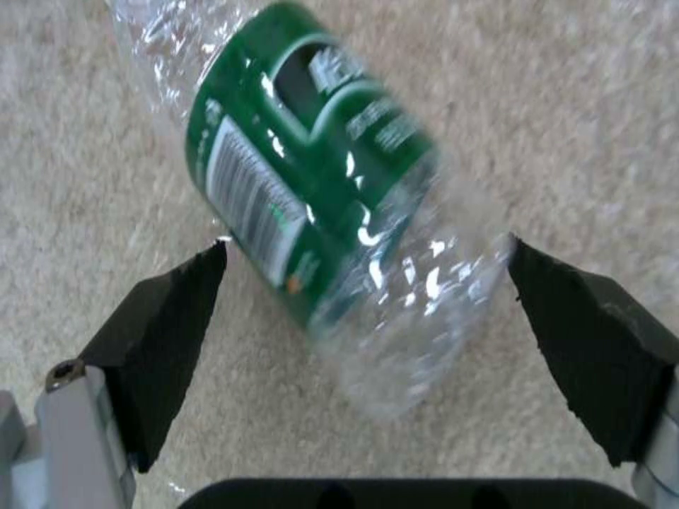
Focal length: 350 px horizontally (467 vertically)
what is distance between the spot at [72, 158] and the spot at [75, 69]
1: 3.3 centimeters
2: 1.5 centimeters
1
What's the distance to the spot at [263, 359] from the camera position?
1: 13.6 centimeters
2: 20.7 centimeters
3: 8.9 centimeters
1
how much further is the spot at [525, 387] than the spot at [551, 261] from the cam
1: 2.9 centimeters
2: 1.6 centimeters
1
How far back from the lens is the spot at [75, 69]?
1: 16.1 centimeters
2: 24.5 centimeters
1
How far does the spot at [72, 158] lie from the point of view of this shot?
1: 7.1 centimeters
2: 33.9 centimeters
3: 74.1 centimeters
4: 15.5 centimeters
4
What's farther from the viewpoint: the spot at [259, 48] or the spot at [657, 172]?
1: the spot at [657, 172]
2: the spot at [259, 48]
1
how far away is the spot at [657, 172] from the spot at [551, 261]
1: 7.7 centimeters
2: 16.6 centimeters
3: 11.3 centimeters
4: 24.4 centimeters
1
